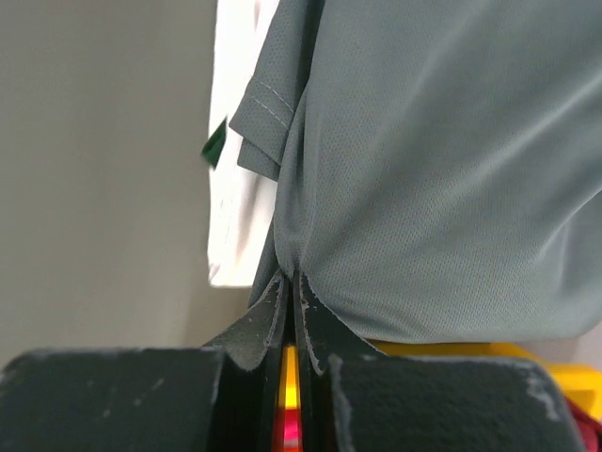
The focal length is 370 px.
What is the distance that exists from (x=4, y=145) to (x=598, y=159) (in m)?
0.287

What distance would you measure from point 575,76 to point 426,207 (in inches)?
4.14

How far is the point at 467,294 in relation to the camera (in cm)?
17.8

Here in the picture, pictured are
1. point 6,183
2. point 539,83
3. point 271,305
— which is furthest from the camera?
point 539,83

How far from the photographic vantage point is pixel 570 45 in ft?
0.597

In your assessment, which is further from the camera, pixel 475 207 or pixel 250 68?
pixel 475 207

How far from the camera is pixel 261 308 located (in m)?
0.103

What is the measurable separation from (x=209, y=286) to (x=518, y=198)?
167 millimetres

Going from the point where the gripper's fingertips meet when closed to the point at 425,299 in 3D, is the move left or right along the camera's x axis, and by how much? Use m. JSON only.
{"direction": "right", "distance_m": 0.062}

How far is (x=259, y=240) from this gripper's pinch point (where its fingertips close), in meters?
0.037

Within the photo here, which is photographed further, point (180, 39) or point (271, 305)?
point (180, 39)

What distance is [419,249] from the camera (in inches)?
6.69

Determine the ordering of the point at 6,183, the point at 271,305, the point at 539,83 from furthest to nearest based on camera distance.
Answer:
1. the point at 539,83
2. the point at 6,183
3. the point at 271,305

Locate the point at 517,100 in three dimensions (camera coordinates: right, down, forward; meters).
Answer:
(0.108, -0.064, 0.182)

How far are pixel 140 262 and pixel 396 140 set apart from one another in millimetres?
136

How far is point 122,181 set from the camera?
16.9 cm

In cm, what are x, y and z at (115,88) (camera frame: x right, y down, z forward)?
(-8.1, -6.1, 15.9)

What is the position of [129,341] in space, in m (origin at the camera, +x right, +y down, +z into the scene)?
(-0.089, 0.058, 0.190)

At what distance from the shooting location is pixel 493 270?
18.0 centimetres

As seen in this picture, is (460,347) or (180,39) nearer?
(180,39)

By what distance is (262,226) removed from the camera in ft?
0.580

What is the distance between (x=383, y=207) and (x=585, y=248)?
138 millimetres

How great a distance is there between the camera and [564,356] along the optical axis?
0.959 feet

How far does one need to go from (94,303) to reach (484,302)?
192 mm

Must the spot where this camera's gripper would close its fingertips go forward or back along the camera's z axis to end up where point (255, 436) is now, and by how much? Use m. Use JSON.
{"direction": "back", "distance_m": 0.094}

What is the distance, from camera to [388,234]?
0.165 metres

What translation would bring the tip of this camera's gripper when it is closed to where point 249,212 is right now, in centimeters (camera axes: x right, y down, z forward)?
(-2.0, -2.8, 2.4)
